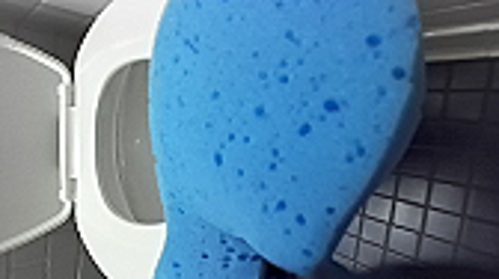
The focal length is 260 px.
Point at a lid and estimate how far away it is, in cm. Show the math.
Pixel: (34, 78)
Endpoints: (35, 51), (35, 235)
Span in the image = 235 - 51 = 184 px
Actual span: about 31.2 cm
Distance from the camera = focal length * actual span / span in the image = 260 * 31.2 / 184 = 44.1 cm
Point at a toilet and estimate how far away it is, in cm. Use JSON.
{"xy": [75, 158], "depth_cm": 45.7}
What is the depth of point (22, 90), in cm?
43.6
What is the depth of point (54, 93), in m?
0.46
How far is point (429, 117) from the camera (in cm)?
45.8
